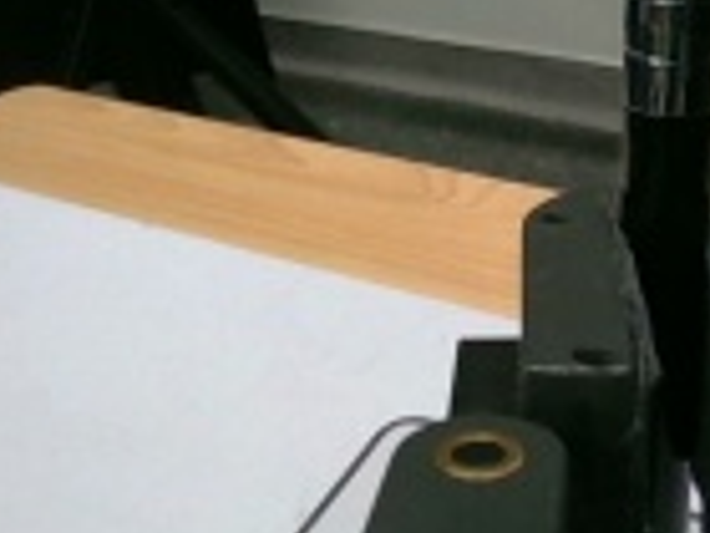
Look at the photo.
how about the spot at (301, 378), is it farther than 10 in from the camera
yep
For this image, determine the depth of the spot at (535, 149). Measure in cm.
about 154.6 cm
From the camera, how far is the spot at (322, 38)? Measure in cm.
about 179.3 cm
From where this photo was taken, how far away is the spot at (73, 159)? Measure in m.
about 0.570 m
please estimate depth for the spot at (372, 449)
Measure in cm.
about 35.0 cm
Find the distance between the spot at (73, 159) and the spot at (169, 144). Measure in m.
about 0.048 m
